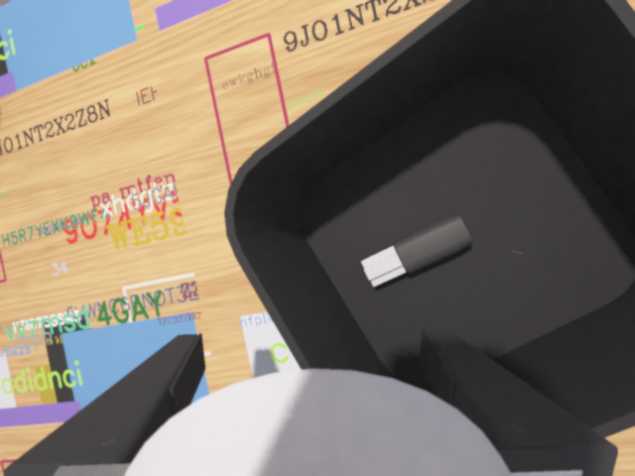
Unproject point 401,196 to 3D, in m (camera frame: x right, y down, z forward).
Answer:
(0.036, -0.018, 0.162)

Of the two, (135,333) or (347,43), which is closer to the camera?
(347,43)

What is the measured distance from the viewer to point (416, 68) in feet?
0.374

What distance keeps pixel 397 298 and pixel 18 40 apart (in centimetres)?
25.5

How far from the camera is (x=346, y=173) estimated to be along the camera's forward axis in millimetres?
167

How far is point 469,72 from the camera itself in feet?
0.482

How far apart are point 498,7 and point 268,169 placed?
7.8 centimetres

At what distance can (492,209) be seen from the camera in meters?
0.152

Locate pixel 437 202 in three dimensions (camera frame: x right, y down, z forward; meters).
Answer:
(0.050, -0.015, 0.158)

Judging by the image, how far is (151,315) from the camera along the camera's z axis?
0.667ft

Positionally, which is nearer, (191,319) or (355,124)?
(355,124)

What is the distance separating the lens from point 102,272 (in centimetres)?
21.1

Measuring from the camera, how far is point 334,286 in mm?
172

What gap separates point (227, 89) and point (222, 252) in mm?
79

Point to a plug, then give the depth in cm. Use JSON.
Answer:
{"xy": [418, 250], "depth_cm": 14.9}

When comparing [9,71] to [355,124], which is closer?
[355,124]

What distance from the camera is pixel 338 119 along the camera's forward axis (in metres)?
0.116

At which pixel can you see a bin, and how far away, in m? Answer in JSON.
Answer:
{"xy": [488, 154], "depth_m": 0.151}

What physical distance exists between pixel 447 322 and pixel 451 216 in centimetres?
4.5
